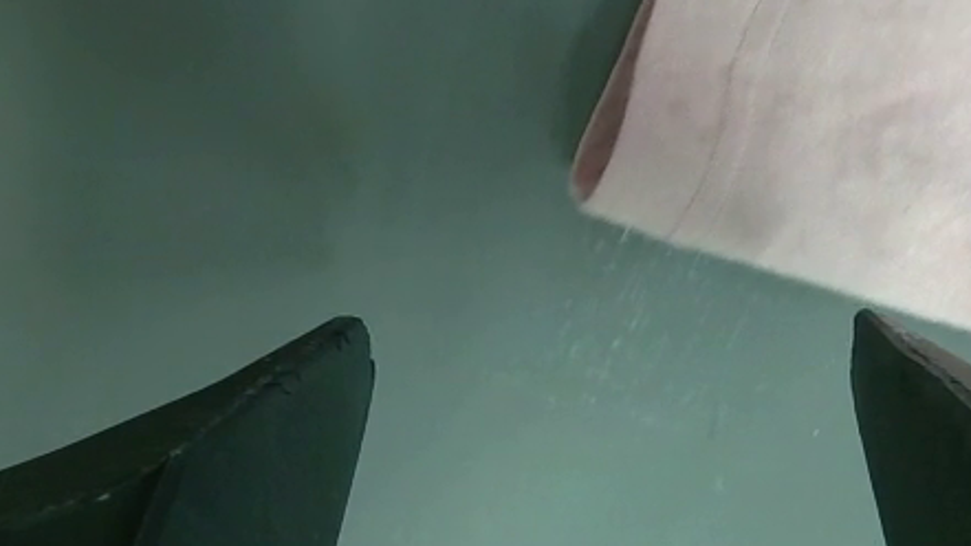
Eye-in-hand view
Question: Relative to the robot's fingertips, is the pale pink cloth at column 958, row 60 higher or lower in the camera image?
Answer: higher

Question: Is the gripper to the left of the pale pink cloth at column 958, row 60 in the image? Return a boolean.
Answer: true

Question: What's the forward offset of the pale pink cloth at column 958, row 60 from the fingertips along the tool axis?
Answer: 6.0 cm

